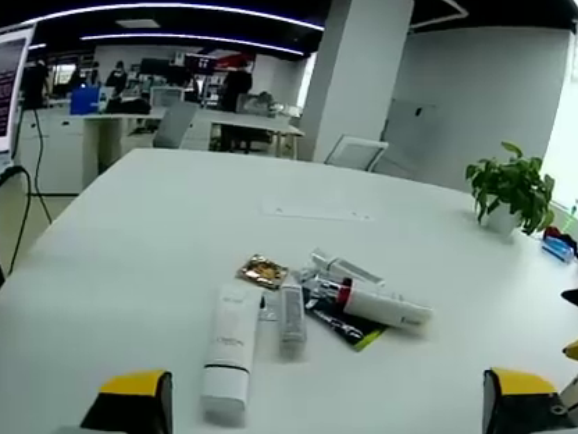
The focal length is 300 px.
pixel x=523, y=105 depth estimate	194.2 cm.
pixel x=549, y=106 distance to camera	166.8 cm.
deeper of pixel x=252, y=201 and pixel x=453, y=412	Pixel x=252, y=201.
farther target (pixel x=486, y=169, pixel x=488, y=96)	Pixel x=488, y=96.
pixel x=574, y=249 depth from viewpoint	85.3 cm.
